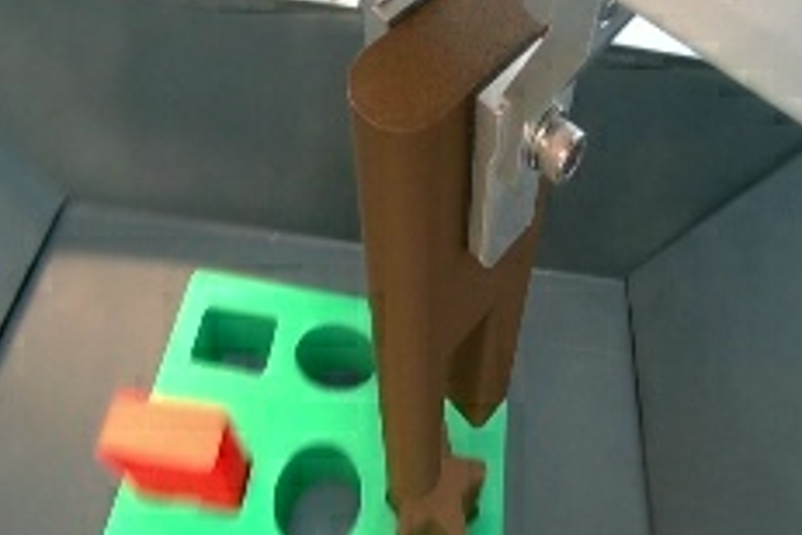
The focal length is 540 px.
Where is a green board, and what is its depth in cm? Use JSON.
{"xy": [289, 369], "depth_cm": 36.0}
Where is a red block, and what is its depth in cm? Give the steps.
Pixel: (164, 446)
Edge pixels: (166, 494), (183, 402)
Span in the image = √((183 - 166)² + (494 - 402)²) = 94 px
Real span ≈ 4.8 cm
Depth = focal length × real span / span in the image = 540 × 4.8 / 94 = 27.6 cm
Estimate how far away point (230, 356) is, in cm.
40.7
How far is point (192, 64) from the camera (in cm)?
39.1
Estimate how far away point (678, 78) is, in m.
0.368
